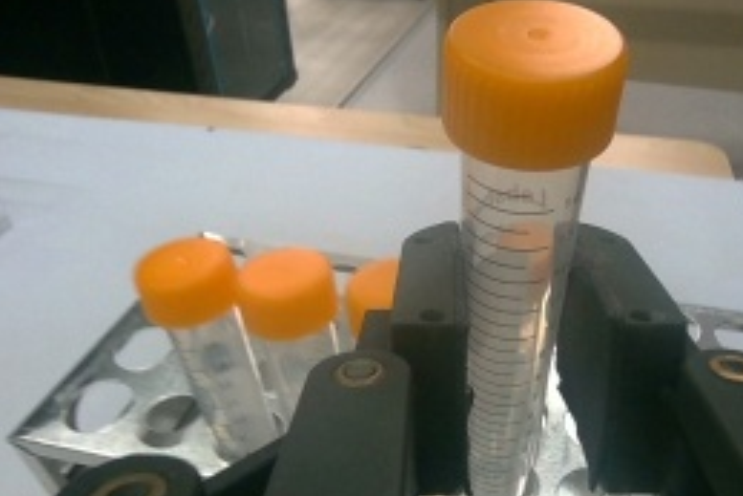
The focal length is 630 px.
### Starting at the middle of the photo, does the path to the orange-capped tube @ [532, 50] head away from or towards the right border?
towards

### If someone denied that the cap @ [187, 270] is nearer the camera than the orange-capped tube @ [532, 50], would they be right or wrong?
right

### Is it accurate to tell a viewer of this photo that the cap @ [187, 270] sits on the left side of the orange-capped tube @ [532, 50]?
yes

